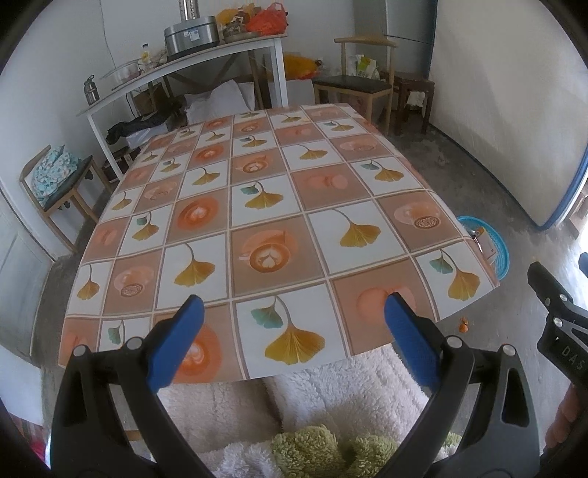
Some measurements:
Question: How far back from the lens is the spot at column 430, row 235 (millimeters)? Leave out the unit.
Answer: 237

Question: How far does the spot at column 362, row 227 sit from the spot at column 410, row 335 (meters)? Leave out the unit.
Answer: 0.19

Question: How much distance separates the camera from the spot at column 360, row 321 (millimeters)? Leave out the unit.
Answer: 188

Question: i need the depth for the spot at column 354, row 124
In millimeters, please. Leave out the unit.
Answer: 463

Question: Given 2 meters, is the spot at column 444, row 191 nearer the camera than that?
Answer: Yes

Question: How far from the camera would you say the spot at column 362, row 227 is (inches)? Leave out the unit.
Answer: 10

